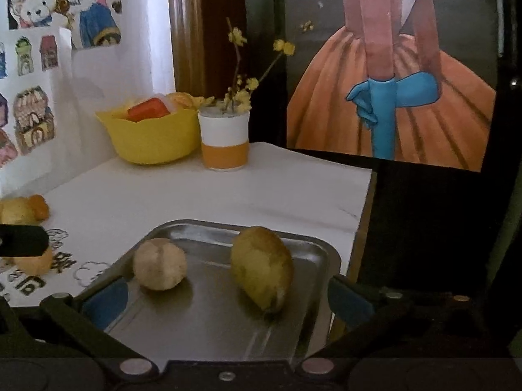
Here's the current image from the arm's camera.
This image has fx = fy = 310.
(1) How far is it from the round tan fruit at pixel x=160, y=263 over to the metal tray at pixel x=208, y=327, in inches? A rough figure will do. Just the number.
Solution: 3
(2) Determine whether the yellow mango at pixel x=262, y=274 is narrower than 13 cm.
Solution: Yes.
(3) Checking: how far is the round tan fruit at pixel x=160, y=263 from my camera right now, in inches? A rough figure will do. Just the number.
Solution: 10
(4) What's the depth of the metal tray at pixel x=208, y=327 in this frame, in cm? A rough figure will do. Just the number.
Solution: 23
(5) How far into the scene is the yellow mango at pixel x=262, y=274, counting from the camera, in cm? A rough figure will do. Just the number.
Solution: 23
